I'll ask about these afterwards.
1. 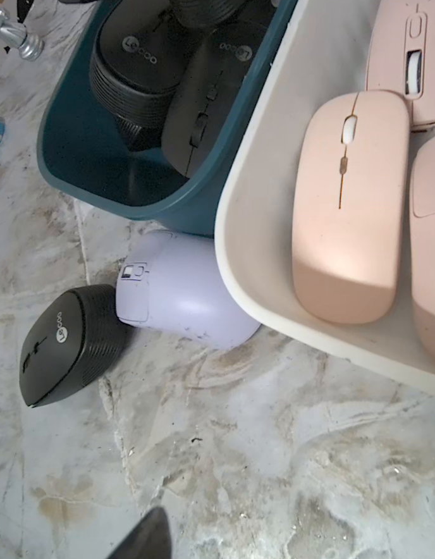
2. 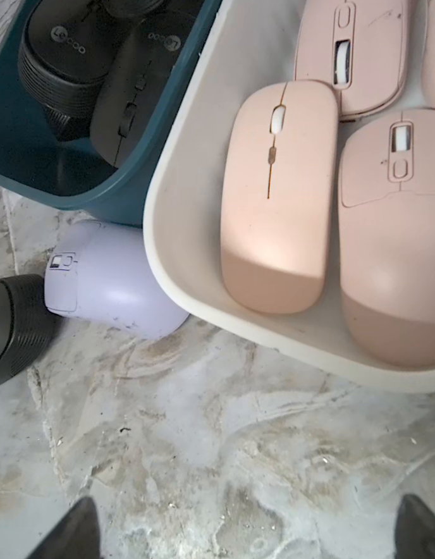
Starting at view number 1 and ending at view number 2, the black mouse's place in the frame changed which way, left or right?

Left.

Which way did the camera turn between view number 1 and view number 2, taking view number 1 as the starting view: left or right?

Right.

